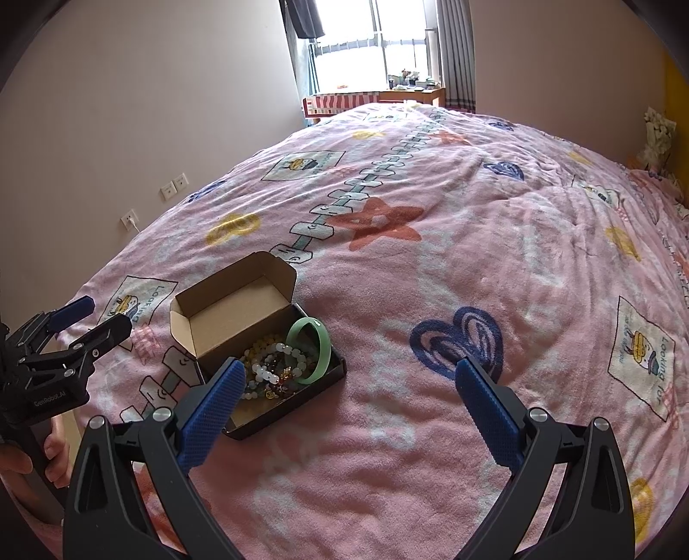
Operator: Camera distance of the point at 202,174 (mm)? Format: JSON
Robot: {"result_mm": 1382}
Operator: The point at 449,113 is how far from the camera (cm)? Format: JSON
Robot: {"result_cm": 95.9}
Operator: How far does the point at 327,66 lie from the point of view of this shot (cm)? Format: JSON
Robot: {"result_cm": 221.3}
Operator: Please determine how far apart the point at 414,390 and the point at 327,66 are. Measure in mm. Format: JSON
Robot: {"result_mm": 3211}
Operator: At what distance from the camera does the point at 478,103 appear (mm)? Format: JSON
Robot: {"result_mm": 1347}
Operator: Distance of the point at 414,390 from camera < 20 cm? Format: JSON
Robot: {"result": false}
